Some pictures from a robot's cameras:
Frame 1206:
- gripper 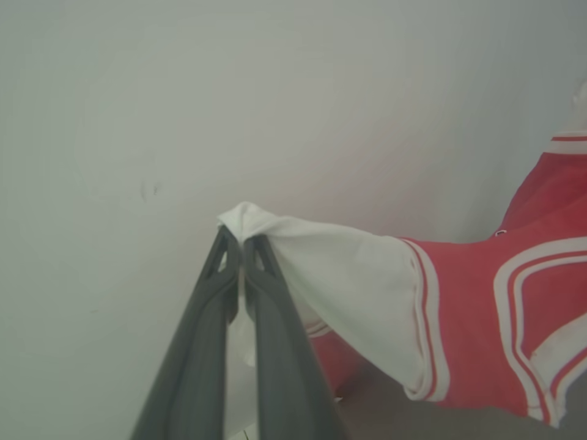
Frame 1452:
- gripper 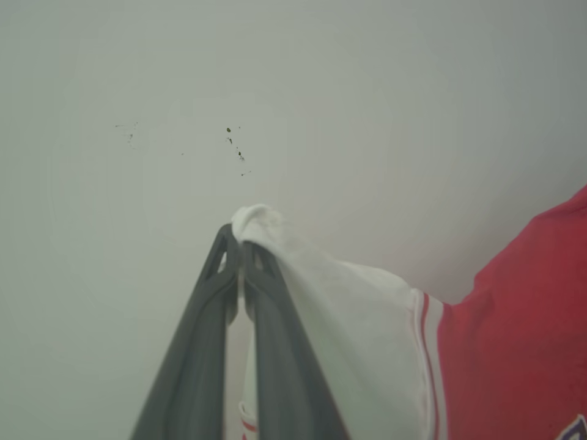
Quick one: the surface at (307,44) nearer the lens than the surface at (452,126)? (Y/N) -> Y
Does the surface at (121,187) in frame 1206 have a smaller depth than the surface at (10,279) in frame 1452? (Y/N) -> Y
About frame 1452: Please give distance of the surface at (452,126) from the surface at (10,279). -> Around 61 centimeters
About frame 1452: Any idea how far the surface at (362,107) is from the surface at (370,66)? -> Around 6 centimeters
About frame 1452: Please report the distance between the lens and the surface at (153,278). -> Around 37 centimeters
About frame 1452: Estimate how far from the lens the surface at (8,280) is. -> Around 31 centimeters
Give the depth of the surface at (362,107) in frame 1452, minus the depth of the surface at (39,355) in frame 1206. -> 12 centimeters
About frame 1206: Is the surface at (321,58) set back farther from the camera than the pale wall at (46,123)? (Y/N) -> Y
